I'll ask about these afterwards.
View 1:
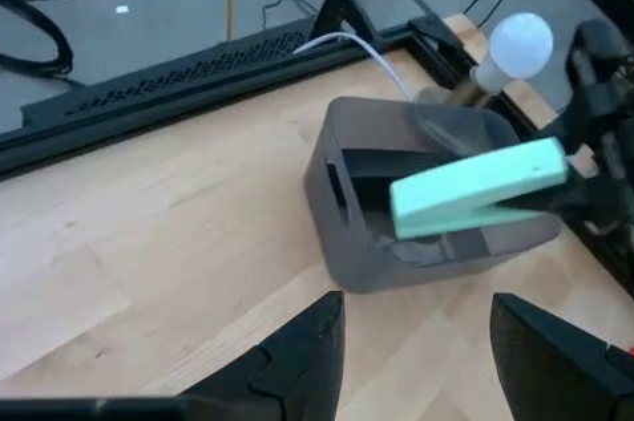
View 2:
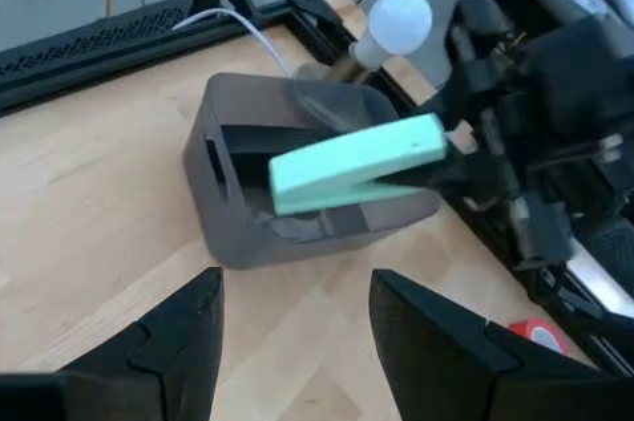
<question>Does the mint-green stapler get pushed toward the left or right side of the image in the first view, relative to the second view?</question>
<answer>right</answer>
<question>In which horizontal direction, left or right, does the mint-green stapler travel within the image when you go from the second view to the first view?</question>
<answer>right</answer>
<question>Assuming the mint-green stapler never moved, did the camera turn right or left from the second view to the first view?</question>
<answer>left</answer>
